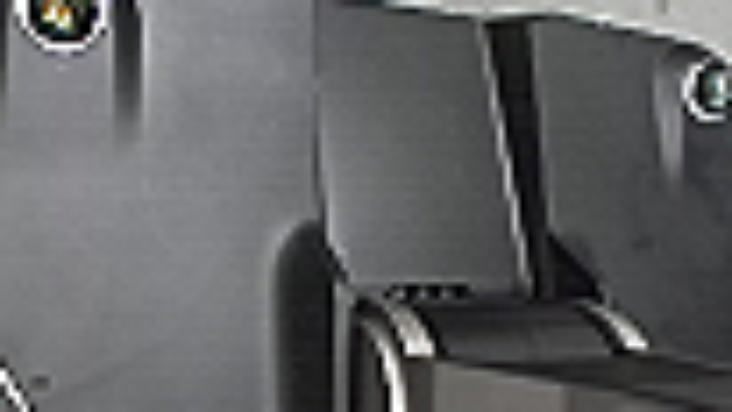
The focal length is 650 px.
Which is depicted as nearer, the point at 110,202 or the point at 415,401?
the point at 415,401

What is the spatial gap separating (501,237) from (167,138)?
0.927 ft

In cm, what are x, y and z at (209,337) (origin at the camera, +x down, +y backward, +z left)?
(8.4, -39.7, 9.9)

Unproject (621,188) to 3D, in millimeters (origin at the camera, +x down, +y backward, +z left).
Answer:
(-13, -572, -209)

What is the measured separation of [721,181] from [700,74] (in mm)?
96

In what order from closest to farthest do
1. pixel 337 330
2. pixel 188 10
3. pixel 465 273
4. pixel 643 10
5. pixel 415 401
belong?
pixel 415 401 < pixel 337 330 < pixel 188 10 < pixel 465 273 < pixel 643 10

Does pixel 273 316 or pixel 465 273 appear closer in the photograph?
pixel 273 316

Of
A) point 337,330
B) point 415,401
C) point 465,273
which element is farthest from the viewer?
point 465,273

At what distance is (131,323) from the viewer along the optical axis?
1.259ft

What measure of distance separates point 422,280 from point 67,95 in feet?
0.944

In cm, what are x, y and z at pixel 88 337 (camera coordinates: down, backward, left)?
(8.1, -37.3, 17.0)

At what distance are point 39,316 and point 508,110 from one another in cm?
41.0

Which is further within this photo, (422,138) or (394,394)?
(422,138)

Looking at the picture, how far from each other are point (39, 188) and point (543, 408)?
0.312 metres

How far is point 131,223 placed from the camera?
1.305 feet

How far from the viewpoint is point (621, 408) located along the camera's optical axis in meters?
0.273

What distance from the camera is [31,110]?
15.17 inches

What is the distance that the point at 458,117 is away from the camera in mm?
569

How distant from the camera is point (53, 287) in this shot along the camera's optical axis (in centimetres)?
37.2

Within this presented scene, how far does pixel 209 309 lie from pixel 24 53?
7.83 inches

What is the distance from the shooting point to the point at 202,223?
16.29 inches

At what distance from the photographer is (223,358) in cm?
39.7

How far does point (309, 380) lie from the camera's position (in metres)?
0.400
